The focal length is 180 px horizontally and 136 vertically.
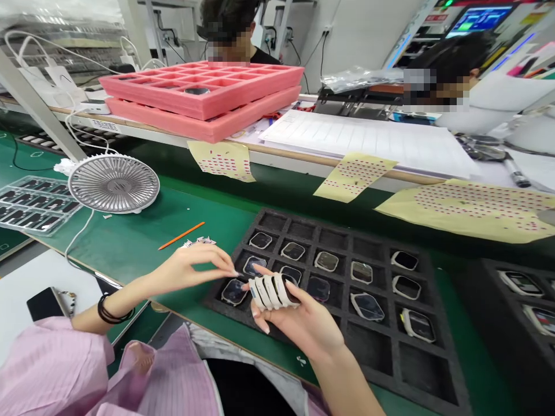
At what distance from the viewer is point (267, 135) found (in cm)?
34.5

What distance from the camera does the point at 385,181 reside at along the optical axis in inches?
13.62

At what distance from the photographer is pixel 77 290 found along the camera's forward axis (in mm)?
407

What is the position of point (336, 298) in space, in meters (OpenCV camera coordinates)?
(0.097, 0.211, 0.367)

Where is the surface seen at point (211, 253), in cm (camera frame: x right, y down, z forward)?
(-8.7, 8.2, 23.5)

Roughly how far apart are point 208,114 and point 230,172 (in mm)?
152

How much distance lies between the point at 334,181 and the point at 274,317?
0.975 feet

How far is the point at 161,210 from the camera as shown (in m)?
0.447

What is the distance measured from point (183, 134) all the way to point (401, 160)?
35.7cm

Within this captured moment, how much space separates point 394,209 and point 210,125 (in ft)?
1.218

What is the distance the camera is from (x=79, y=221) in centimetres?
36.3

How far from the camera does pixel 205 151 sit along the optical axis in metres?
0.363

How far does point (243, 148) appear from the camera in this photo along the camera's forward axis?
338mm

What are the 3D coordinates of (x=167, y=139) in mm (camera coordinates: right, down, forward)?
(-231, -197, 349)

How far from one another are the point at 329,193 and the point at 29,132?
1315 millimetres

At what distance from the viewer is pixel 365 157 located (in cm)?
31.3

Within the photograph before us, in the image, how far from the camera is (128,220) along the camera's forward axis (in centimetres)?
39.7
